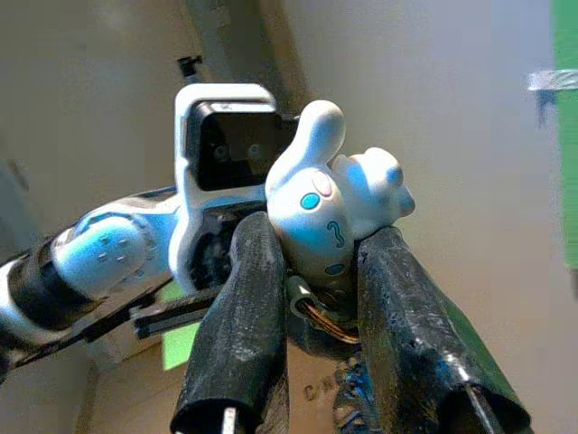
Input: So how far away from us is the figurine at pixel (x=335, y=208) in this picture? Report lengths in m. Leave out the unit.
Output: 0.086
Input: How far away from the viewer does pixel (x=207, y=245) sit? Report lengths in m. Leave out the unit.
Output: 0.178
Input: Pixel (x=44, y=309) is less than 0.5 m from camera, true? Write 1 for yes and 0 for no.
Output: 1
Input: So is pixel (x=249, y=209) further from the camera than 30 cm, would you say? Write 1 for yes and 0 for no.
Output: 0
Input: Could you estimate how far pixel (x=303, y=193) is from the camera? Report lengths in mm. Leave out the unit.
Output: 89
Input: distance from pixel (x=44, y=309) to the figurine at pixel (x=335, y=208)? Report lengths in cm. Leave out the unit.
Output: 25.6
